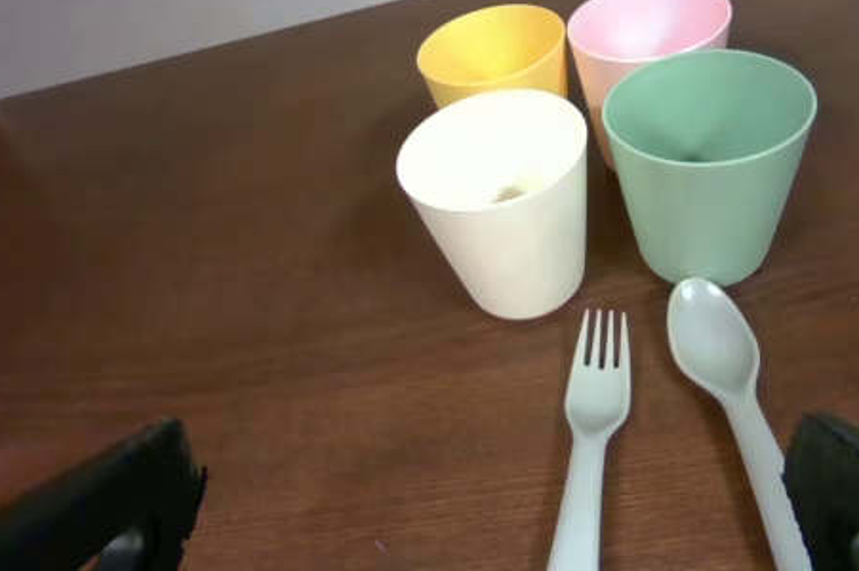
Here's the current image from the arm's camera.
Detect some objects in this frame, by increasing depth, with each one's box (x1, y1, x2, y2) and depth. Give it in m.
1. white fork: [547, 310, 630, 571]; 0.246 m
2. white spoon: [669, 278, 811, 571]; 0.250 m
3. green cup: [602, 49, 817, 286]; 0.288 m
4. white cup: [396, 89, 587, 320]; 0.298 m
5. yellow cup: [417, 4, 568, 107]; 0.343 m

